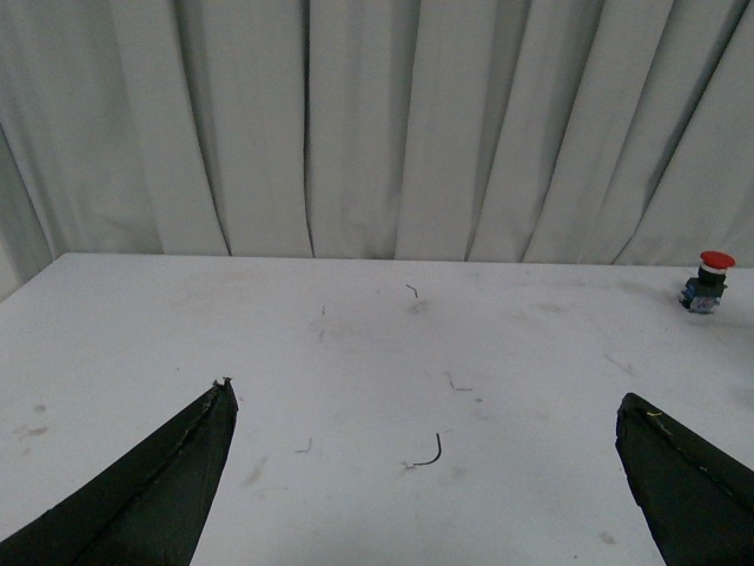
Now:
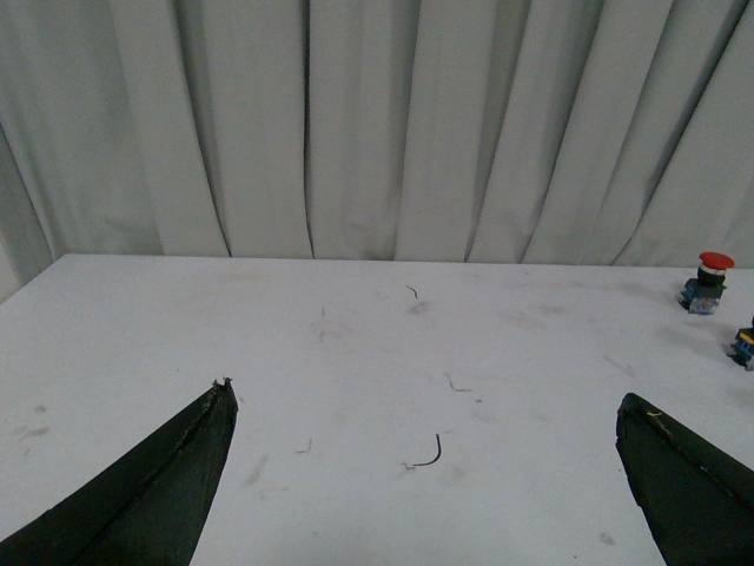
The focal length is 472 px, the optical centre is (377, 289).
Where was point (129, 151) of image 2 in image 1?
[128, 150]
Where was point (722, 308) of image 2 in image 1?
[723, 307]
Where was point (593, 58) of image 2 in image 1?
[593, 57]
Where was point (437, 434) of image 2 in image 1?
[437, 433]
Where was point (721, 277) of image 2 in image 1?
[722, 276]
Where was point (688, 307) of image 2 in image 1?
[689, 306]
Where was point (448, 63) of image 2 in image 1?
[448, 61]
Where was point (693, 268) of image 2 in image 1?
[693, 267]
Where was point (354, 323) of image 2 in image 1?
[354, 322]
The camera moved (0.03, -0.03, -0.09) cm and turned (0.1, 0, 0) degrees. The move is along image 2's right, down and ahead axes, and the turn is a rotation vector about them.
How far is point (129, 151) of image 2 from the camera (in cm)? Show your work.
Match in image 1: (128, 150)
Lens distortion: small
With the camera's turn undone = (128, 150) rotated by (-0.1, 0, 0) degrees = (128, 151)
Shift in x = 128 − 129 = -1 px, too small to triangulate
Depth ≈ 60.1 cm
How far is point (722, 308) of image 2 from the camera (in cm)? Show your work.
Match in image 1: (723, 307)
Lens distortion: small
With the camera's turn undone = (723, 307) rotated by (-0.1, 0, 0) degrees = (723, 308)
Shift in x = 723 − 722 = 1 px, too small to triangulate
Depth ≈ 62.5 cm
